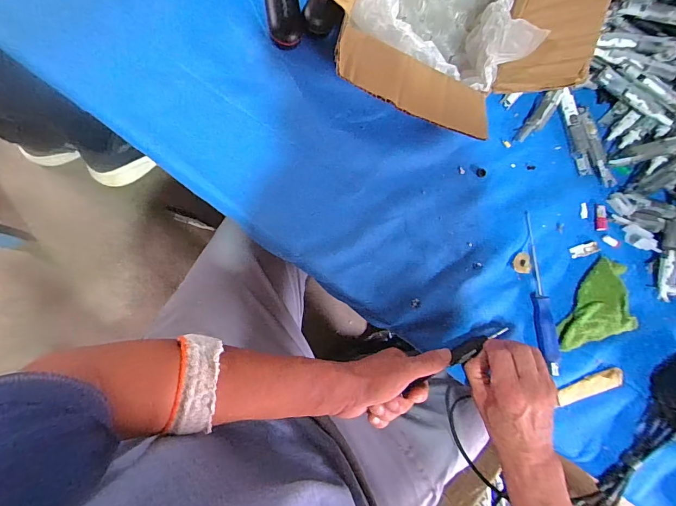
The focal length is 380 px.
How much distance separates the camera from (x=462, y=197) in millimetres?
449

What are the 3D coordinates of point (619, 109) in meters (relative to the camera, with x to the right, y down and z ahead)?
(0.366, -0.187, 0.494)

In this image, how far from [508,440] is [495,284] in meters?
0.164

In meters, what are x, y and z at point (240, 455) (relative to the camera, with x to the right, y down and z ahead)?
(-0.090, 0.187, 0.350)

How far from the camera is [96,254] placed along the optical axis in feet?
3.091

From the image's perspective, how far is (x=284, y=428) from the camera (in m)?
0.417

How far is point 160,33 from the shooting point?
0.411 m

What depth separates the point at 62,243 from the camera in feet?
3.069

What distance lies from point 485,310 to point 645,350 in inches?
8.67

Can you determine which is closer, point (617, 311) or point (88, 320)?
point (617, 311)

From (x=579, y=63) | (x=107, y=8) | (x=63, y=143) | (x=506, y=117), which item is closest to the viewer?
(x=579, y=63)

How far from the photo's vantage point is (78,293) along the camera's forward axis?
93.5 cm

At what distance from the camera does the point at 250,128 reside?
411 millimetres

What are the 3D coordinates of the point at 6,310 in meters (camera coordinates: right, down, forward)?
(-0.789, 0.136, 0.903)

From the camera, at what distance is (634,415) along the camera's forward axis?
46.1 cm

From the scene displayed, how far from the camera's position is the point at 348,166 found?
430 mm

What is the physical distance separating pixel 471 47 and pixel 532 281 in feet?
0.891

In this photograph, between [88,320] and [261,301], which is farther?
[88,320]

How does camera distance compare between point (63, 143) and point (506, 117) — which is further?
point (63, 143)

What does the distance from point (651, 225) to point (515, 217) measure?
0.188 m

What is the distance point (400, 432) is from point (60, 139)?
0.741 m

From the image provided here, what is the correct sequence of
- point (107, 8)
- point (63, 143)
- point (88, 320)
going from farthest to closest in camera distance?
point (88, 320) → point (63, 143) → point (107, 8)

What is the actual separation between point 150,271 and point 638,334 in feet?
3.190
